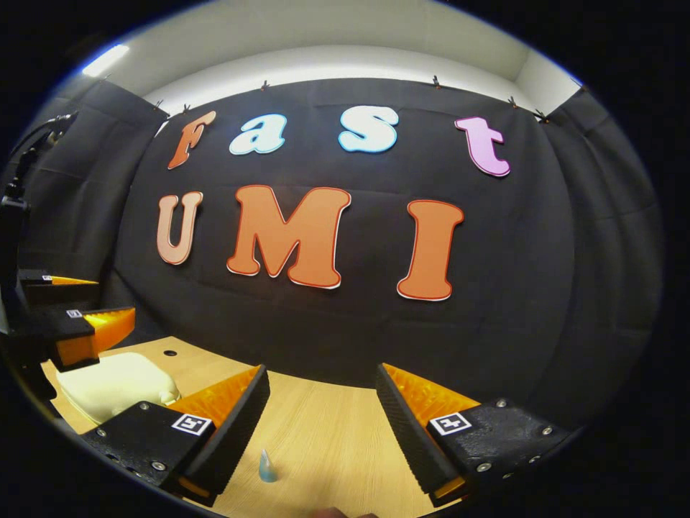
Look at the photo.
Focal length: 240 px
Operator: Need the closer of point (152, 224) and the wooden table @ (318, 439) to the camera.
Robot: wooden table @ (318, 439)
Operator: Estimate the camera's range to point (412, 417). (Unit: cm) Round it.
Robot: 8
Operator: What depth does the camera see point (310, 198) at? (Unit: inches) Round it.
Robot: 24
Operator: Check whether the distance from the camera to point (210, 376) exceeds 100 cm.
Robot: no
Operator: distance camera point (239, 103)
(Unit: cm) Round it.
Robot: 71
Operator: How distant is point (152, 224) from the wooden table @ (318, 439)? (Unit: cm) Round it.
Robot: 102
